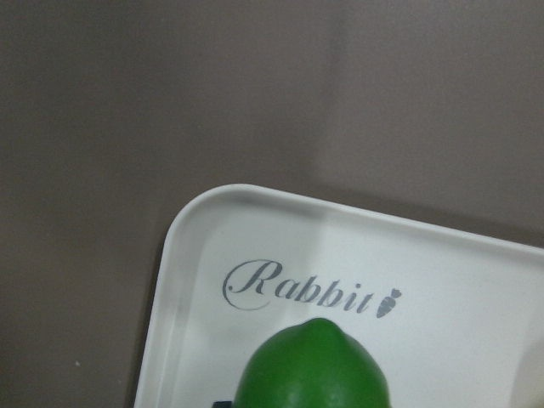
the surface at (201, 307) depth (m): 0.20
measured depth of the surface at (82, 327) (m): 0.20
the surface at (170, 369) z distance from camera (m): 0.20
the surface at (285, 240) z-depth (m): 0.20
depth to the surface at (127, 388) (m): 0.21
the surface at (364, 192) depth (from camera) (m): 0.20
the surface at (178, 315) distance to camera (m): 0.20
